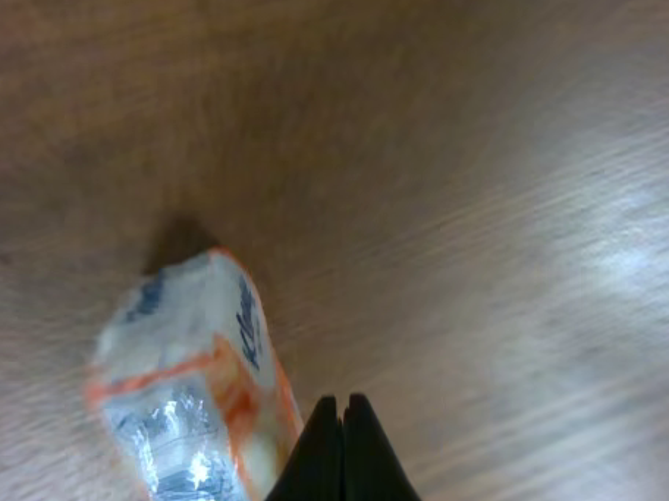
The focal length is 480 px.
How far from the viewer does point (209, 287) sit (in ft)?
0.372

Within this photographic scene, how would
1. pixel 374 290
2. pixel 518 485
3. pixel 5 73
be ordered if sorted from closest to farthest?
pixel 5 73, pixel 374 290, pixel 518 485

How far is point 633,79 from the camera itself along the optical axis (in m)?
0.123

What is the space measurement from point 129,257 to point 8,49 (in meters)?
0.051

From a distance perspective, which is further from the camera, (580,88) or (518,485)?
(518,485)

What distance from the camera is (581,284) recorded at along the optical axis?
14.1 centimetres

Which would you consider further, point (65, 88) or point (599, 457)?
point (599, 457)

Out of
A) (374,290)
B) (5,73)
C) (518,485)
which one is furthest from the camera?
(518,485)

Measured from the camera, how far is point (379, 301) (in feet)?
0.435

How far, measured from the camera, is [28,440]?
0.130m

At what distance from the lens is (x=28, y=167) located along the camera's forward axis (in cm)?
11.0

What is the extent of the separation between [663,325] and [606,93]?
80 mm

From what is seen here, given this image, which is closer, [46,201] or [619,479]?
[46,201]

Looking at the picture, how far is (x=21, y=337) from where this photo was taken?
4.77 inches

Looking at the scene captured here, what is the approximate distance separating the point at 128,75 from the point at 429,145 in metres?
0.073

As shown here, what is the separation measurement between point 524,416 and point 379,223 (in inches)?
3.31

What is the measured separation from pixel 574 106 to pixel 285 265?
87 millimetres

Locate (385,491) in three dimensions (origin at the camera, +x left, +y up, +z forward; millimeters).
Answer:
(-6, -30, 59)

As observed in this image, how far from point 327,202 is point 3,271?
0.263 feet

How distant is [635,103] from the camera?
4.94 inches

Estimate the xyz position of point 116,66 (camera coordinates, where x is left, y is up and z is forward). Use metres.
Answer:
(0.048, 0.041, 0.106)

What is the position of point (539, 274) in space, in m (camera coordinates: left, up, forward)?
(-0.060, -0.007, 0.137)

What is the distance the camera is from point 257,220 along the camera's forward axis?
0.396 feet
